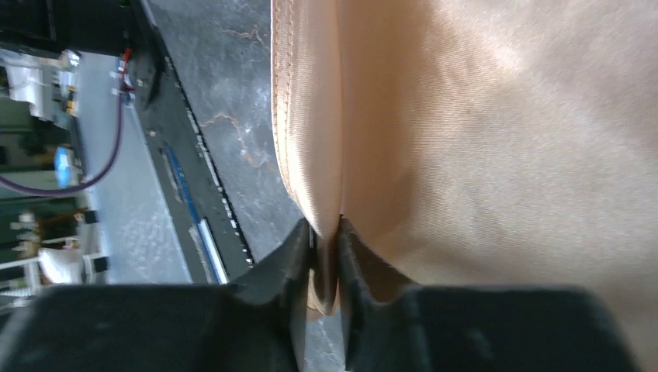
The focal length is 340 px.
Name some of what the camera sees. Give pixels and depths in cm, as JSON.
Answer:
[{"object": "napkin", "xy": [481, 139], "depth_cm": 12.1}]

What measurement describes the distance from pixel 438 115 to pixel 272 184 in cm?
12.2

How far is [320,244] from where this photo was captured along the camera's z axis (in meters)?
0.12

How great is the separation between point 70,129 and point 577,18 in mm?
1020

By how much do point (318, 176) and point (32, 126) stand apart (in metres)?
6.15

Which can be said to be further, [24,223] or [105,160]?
[24,223]

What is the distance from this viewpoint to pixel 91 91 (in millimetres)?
607

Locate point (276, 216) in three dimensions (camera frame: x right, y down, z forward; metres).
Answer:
(-0.033, 0.019, 0.221)

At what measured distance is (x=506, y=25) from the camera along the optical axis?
111mm

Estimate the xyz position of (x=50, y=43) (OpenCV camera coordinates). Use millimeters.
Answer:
(-270, -141, 325)

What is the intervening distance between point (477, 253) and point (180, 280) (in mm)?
327

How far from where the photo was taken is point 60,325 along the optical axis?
3.2 cm

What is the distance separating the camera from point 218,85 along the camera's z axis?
0.26 metres

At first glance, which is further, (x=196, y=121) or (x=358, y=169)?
(x=196, y=121)

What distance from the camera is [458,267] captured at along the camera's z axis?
0.13m

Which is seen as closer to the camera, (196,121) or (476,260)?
(476,260)

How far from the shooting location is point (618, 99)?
9.3 centimetres

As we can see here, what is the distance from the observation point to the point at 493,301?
0.03m
